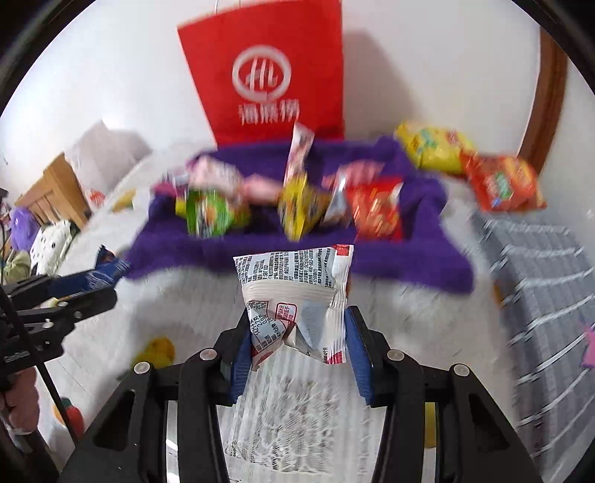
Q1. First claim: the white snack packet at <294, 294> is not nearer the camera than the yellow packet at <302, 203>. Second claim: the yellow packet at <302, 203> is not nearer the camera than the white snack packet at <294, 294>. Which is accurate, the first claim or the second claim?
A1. the second claim

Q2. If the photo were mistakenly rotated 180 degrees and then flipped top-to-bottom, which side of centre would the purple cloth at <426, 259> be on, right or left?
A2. left

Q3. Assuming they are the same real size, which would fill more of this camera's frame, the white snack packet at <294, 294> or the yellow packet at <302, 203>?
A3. the white snack packet

